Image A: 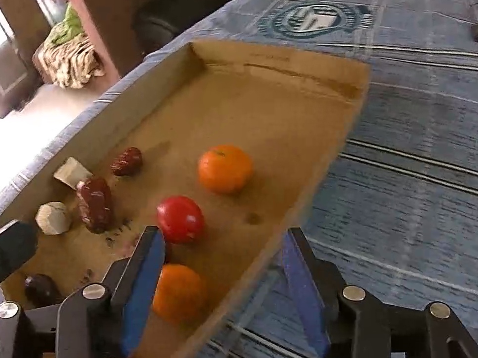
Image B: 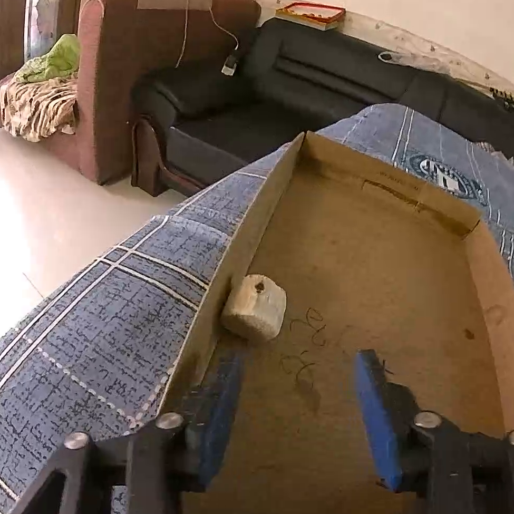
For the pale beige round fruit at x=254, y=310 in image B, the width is 2.7cm.
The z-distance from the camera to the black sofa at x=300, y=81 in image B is 129.1cm.
